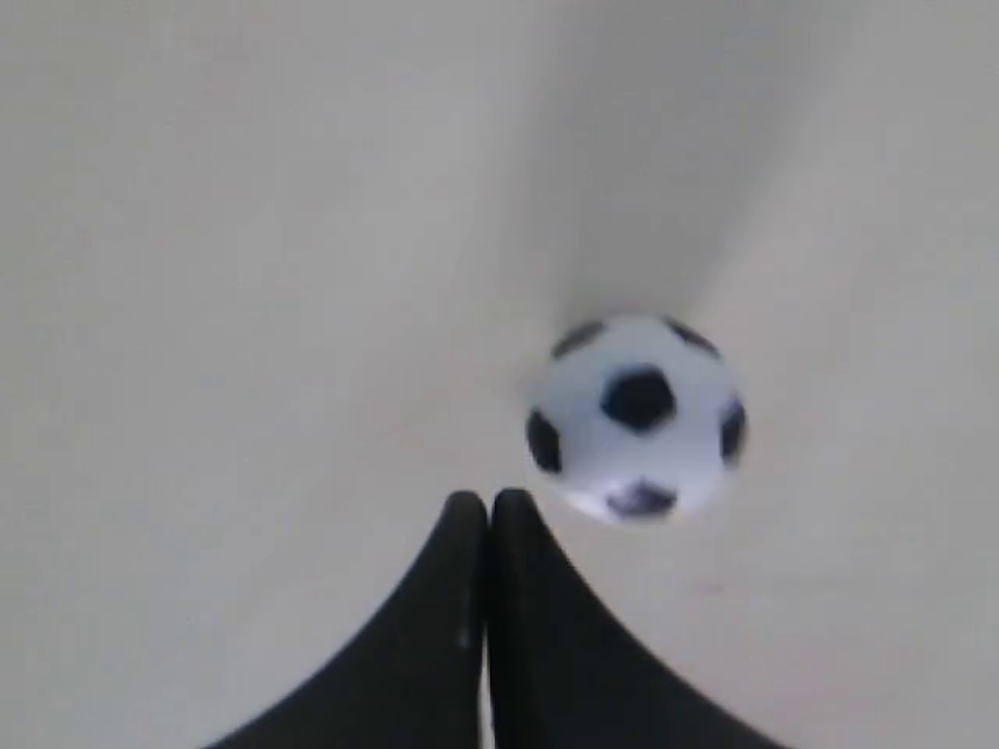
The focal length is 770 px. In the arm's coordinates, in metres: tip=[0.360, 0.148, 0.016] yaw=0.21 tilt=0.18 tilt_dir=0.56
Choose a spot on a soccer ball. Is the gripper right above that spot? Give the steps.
Soccer ball: at (637, 415)
Spot straight below the gripper: (467, 466)
Gap right in the picture ≈ 0.025 m
Gap up in the picture ≈ 0.018 m
Picture right, in the arm's axes = (cos(yaw), sin(yaw)) = (cos(0.21), sin(0.21)) = (0.978, 0.208)
Picture up, in the arm's axes = (-sin(yaw), cos(yaw)) = (-0.208, 0.978)
Move = gap right × picture right + gap up × picture up = 0.025 × (0.978, 0.208) + 0.018 × (-0.208, 0.978) = (0.021, 0.023) m
Target = tip + move = (0.360, 0.148) + (0.021, 0.023) = (0.381, 0.171) m
Length of the move = √(0.021² + 0.023²) = 0.031 m
Lined up (within 0.02 m)? 0.031 ≥ 0.02, so no
